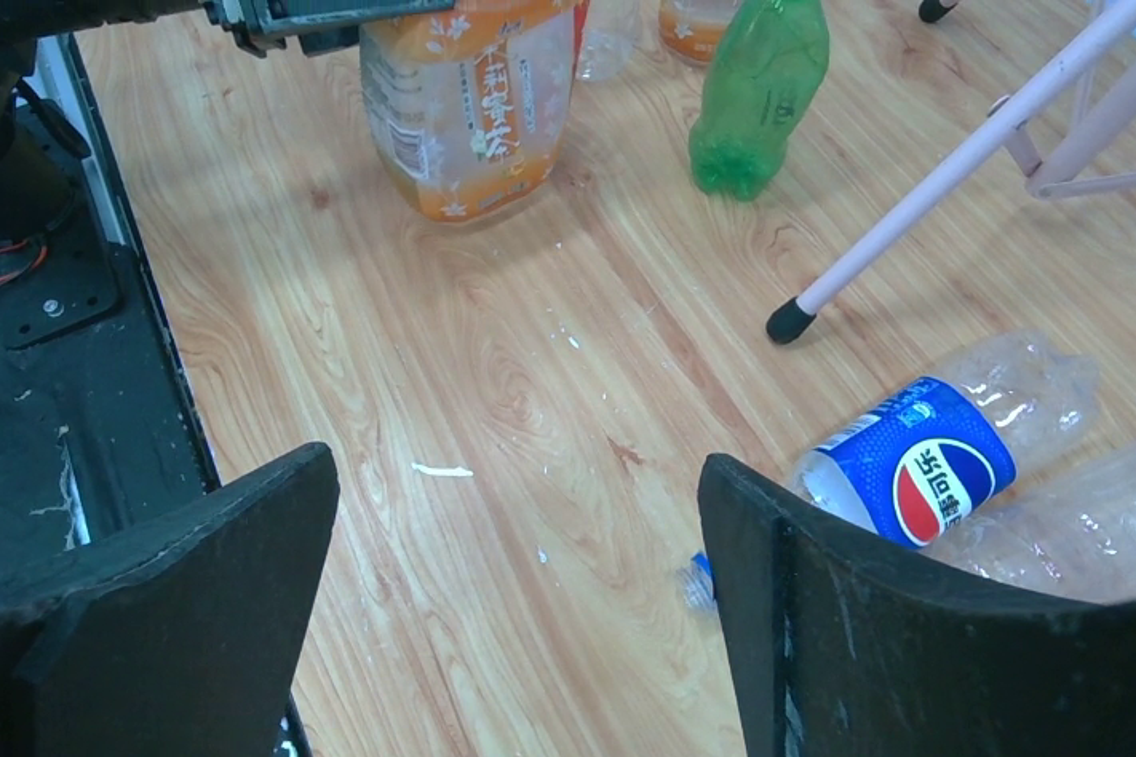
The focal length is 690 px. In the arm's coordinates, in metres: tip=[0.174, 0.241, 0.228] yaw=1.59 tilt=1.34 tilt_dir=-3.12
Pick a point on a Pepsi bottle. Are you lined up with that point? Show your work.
Pepsi bottle: pixel (989, 416)
Where the gripper would land if it went straight down: (533, 609)
Error right in the image ≈ 0.223 m
Error up in the image ≈ 0.083 m
Image right, in the arm's axes = (cos(yaw), sin(yaw)) = (cos(1.59), sin(1.59)) = (-0.019, 1.000)
Image up, in the arm's axes = (-sin(yaw), cos(yaw)) = (-1.000, -0.019)
Move = error right * image right + error up * image up = 0.223 * (-0.019, 1.000) + 0.083 * (-1.000, -0.019) = (-0.087, 0.221) m
Target = tip + move = (0.174, 0.241) + (-0.087, 0.221) = (0.087, 0.462) m
Length of the move = sqrt((-0.087)^2 + 0.221^2) = 0.238 m
Lined up (within 0.02 m)? 0.238 >= 0.02, so no
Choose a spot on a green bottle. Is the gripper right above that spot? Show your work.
Green bottle: pixel (767, 67)
Where the gripper would land if it went straight down: (533, 609)
Error right in the image ≈ 0.121 m
Error up in the image ≈ 0.253 m
Image right, in the arm's axes = (cos(yaw), sin(yaw)) = (cos(1.59), sin(1.59)) = (-0.019, 1.000)
Image up, in the arm's axes = (-sin(yaw), cos(yaw)) = (-1.000, -0.019)
Move = error right * image right + error up * image up = 0.121 * (-0.019, 1.000) + 0.253 * (-1.000, -0.019) = (-0.255, 0.116) m
Target = tip + move = (0.174, 0.241) + (-0.255, 0.116) = (-0.081, 0.357) m
Length of the move = sqrt((-0.255)^2 + 0.116^2) = 0.280 m
Lined up (within 0.02 m)? 0.280 >= 0.02, so no
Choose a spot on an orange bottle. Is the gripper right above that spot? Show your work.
Orange bottle: pixel (467, 67)
Where the gripper would land if it went straight down: (533, 609)
Error right in the image ≈ -0.032 m
Error up in the image ≈ 0.230 m
Image right, in the arm's axes = (cos(yaw), sin(yaw)) = (cos(1.59), sin(1.59)) = (-0.019, 1.000)
Image up, in the arm's axes = (-sin(yaw), cos(yaw)) = (-1.000, -0.019)
Move = error right * image right + error up * image up = -0.032 * (-0.019, 1.000) + 0.230 * (-1.000, -0.019) = (-0.229, -0.036) m
Target = tip + move = (0.174, 0.241) + (-0.229, -0.036) = (-0.055, 0.205) m
Length of the move = sqrt((-0.229)^2 + (-0.036)^2) = 0.232 m
Lined up (within 0.02 m)? 0.232 >= 0.02, so no
